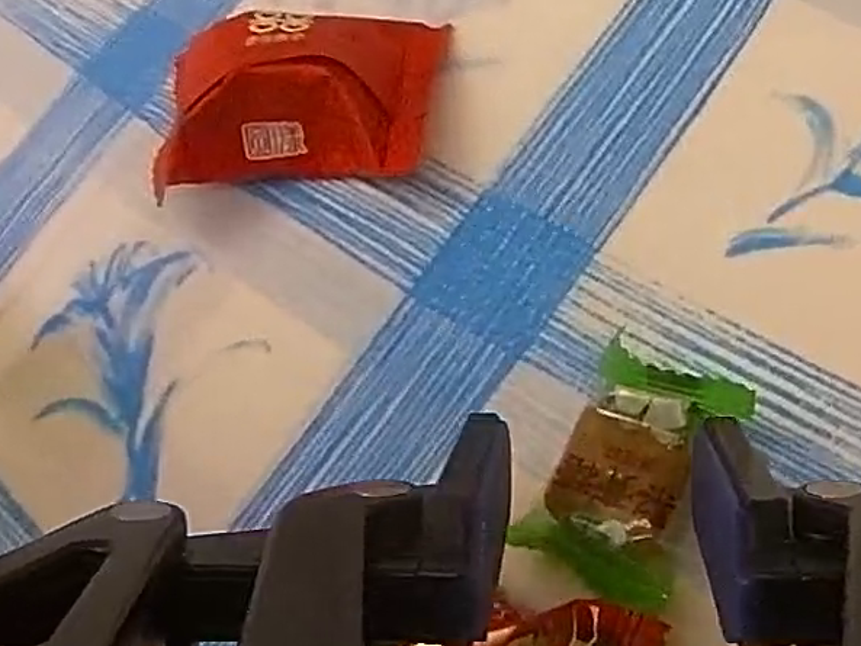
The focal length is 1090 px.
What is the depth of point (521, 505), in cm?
18.4
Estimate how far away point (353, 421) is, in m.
0.198
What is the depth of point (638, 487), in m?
0.168
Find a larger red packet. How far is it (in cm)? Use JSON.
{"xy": [279, 92], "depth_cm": 21.7}
